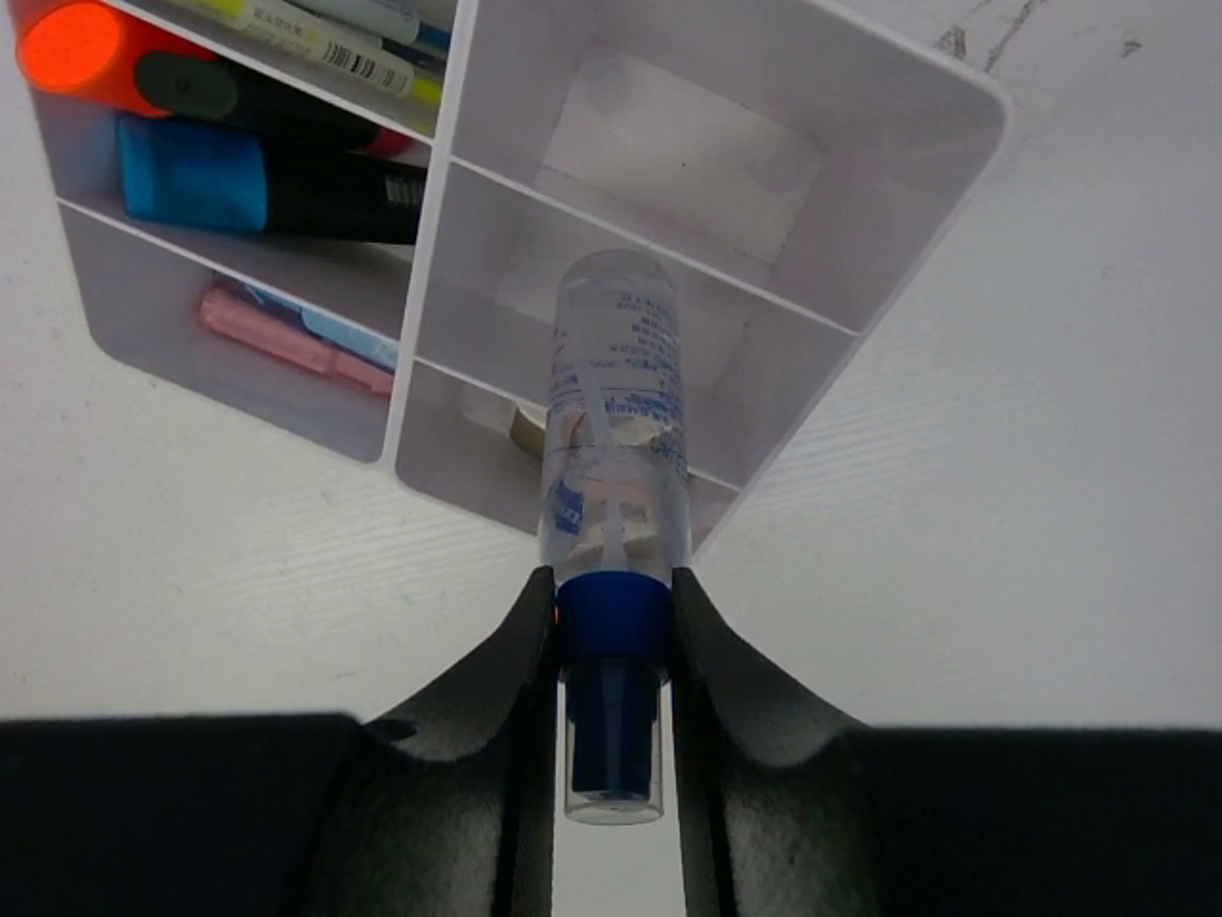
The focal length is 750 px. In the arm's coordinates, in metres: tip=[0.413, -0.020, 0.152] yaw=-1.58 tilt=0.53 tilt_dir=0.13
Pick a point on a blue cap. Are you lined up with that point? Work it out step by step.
Blue cap: pixel (613, 616)
Spot straight below the gripper: (618, 560)
Gap right in the image ≈ 0.002 m
Gap up in the image ≈ 0.004 m
Image right, in the arm's axes = (cos(yaw), sin(yaw)) = (cos(-1.58), sin(-1.58)) = (-0.009, -1.000)
Image up, in the arm's axes = (-sin(yaw), cos(yaw)) = (1.000, -0.009)
Move = gap right × image right + gap up × image up = 0.002 × (-0.009, -1.000) + 0.004 × (1.000, -0.009) = (0.004, -0.002) m
Target = tip + move = (0.413, -0.020) + (0.004, -0.002) = (0.417, -0.022) m
Distance to move = √(0.004² + (-0.002)²) = 0.004 m
Lined up (within 0.02 m)? 0.004 < 0.02, so yes
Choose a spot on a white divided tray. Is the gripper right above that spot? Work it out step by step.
White divided tray: pixel (669, 153)
Spot straight below the gripper: (618, 560)
Gap right in the image ≈ 0.005 m
Gap up in the image ≈ 0.082 m
Image right, in the arm's axes = (cos(yaw), sin(yaw)) = (cos(-1.58), sin(-1.58)) = (-0.009, -1.000)
Image up, in the arm's axes = (-sin(yaw), cos(yaw)) = (1.000, -0.009)
Move = gap right × image right + gap up × image up = 0.005 × (-0.009, -1.000) + 0.082 × (1.000, -0.009) = (0.082, -0.006) m
Target = tip + move = (0.413, -0.020) + (0.082, -0.006) = (0.495, -0.026) m
Distance to move = √(0.082² + (-0.006)²) = 0.082 m
Lined up (within 0.02 m)? 0.082 ≥ 0.02, so no
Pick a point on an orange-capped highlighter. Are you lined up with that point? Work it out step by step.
Orange-capped highlighter: pixel (77, 42)
Spot straight below the gripper: (618, 560)
Gap right in the image ≈ -0.115 m
Gap up in the image ≈ 0.098 m
Image right, in the arm's axes = (cos(yaw), sin(yaw)) = (cos(-1.58), sin(-1.58)) = (-0.009, -1.000)
Image up, in the arm's axes = (-sin(yaw), cos(yaw)) = (1.000, -0.009)
Move = gap right × image right + gap up × image up = -0.115 × (-0.009, -1.000) + 0.098 × (1.000, -0.009) = (0.099, 0.114) m
Target = tip + move = (0.413, -0.020) + (0.099, 0.114) = (0.512, 0.094) m
Distance to move = √(0.099² + 0.114²) = 0.151 m
Lined up (within 0.02 m)? 0.151 ≥ 0.02, so no
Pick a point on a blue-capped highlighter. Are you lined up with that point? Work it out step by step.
Blue-capped highlighter: pixel (191, 172)
Spot straight below the gripper: (618, 560)
Gap right in the image ≈ -0.116 m
Gap up in the image ≈ 0.074 m
Image right, in the arm's axes = (cos(yaw), sin(yaw)) = (cos(-1.58), sin(-1.58)) = (-0.009, -1.000)
Image up, in the arm's axes = (-sin(yaw), cos(yaw)) = (1.000, -0.009)
Move = gap right × image right + gap up × image up = -0.116 × (-0.009, -1.000) + 0.074 × (1.000, -0.009) = (0.075, 0.115) m
Target = tip + move = (0.413, -0.020) + (0.075, 0.115) = (0.488, 0.095) m
Distance to move = √(0.075² + 0.115²) = 0.137 m
Lined up (within 0.02 m)? 0.137 ≥ 0.02, so no
